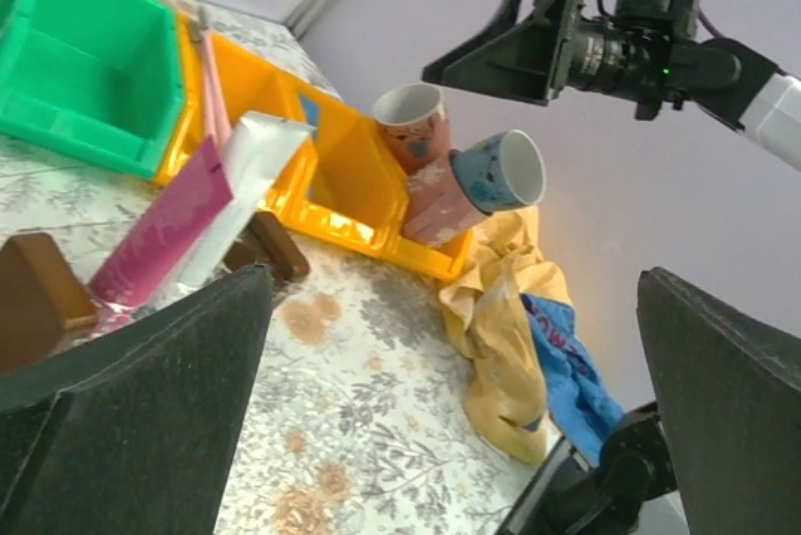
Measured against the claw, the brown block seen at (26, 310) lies left.
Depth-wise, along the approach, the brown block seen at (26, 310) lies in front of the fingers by 2.8 in.
